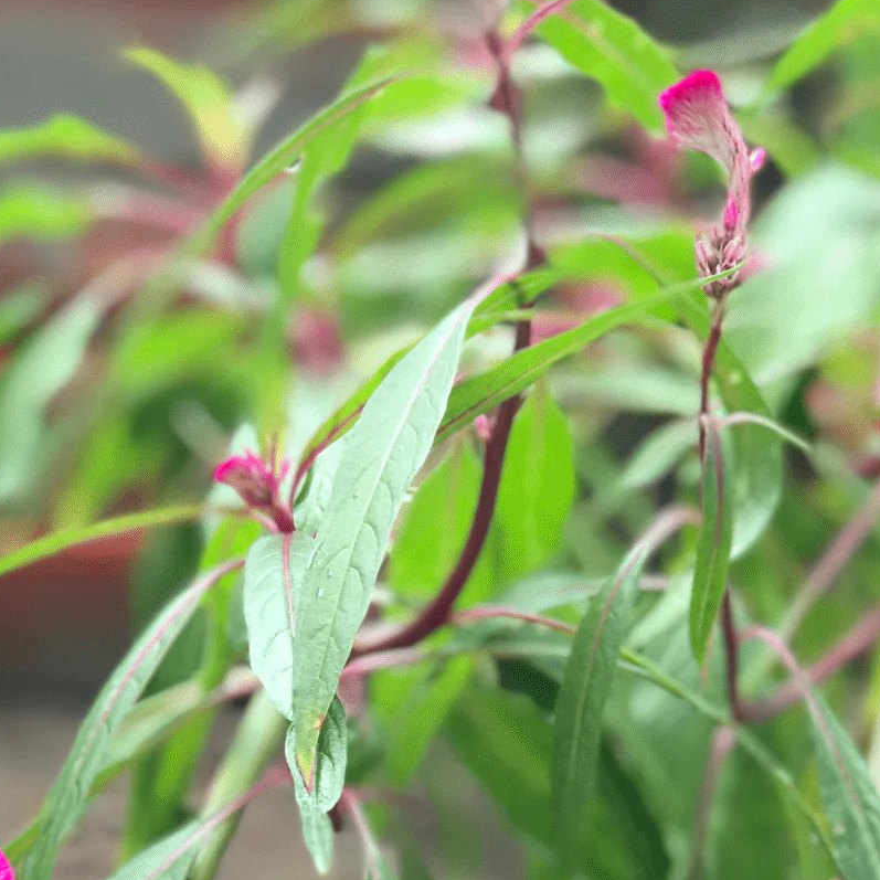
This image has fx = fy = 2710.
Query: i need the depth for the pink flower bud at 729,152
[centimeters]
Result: 42.1 cm.
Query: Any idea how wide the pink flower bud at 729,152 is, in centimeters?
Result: 1.3 cm.
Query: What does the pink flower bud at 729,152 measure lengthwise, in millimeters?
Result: 33 mm.
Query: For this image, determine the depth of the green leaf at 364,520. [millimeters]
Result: 407 mm.
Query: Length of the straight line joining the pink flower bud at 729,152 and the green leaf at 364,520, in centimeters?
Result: 8.3 cm.
